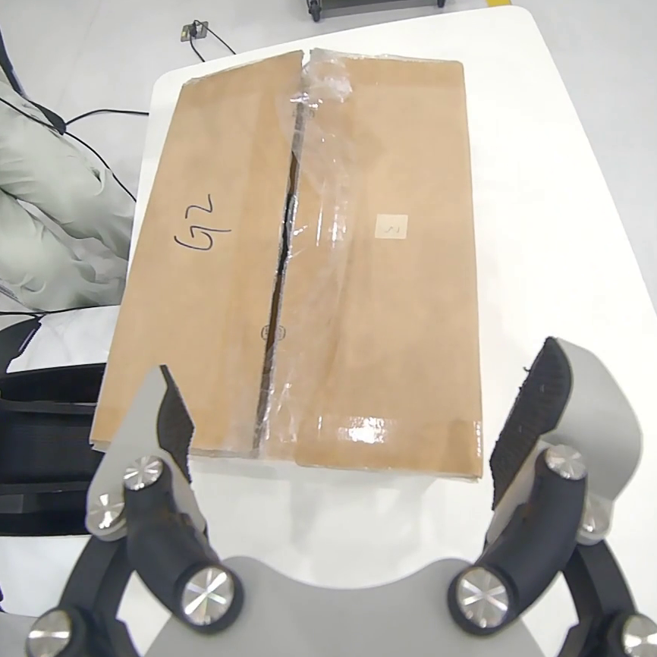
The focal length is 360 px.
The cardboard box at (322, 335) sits 21.4 cm from the camera.
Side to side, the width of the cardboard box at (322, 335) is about 23.7 cm.
